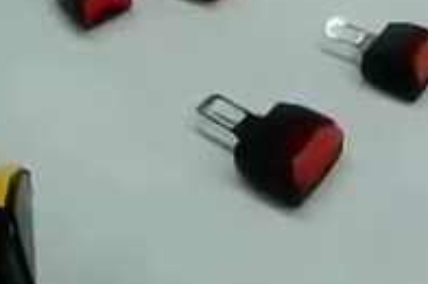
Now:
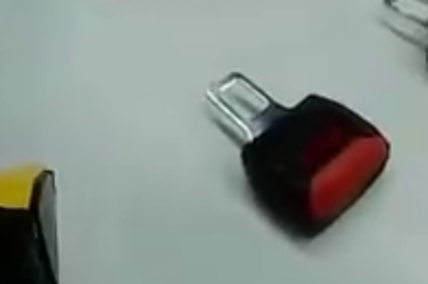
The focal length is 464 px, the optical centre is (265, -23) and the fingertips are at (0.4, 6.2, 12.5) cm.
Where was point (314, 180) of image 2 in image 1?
[293, 161]
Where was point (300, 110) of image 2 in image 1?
[272, 116]
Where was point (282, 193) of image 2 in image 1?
[269, 177]
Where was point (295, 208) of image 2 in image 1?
[281, 187]
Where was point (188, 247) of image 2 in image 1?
[201, 227]
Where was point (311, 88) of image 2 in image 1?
[277, 99]
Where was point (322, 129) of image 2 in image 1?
[294, 126]
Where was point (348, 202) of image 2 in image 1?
[319, 177]
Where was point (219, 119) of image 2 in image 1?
[208, 132]
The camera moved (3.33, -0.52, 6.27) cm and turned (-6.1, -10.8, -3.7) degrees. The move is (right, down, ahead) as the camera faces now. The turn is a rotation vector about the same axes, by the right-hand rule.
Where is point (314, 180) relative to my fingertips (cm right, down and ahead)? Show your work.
In image 1: (293, 161)
Lens distortion: significant, but it mostly cancels in the depth
Without the rotation = (293, 161) rotated by (6.1, 10.8, 3.7) degrees = (370, 114)
Parallax in y = 114 - 180 = -66 px
Pixels from centre = 114 - (-23) = 137 px
Depth = (focal length * move down - pixels from centre * move ahead) / parallax = (464 * (-0.52) - 137 * 6.27) / (-66) = (-241.28 - 858.99) / (-66) = -1100.27 / (-66) = 16.7 cm
Right of the camera: about 1.9 cm
Down from the camera: about 7.9 cm
From the fingertips = (right, down, depth) - fingertips = (1.9, 7.9, 16.7) - (0.4, 6.2, 12.5) = (1.5, 1.7, 4.2) cm
Between the fingers? no
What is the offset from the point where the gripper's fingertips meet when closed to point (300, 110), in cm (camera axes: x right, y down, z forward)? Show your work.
In image 1: (272, 116)
Lens distortion: small
Without the rotation = (272, 116) rotated by (6.1, 10.8, 3.7) degrees = (352, 69)
Parallax in x = 352 - 300 = 52 px
Pixels from centre = 352 - 265 = 87 px
Depth = (focal length * move right - pixels from centre * move ahead) / parallax = (464 * 3.33 - 87 * 6.27) / 52 = (1545.12 - 545.49) / 52 = 999.63 / 52 = 19.2 cm
Right of the camera: about 1.5 cm
Down from the camera: about 5.7 cm
From the fingertips = (right, down, depth) - fingertips = (1.5, 5.7, 19.2) - (0.4, 6.2, 12.5) = (1.1, -0.5, 6.7) cm
Between the fingers? no
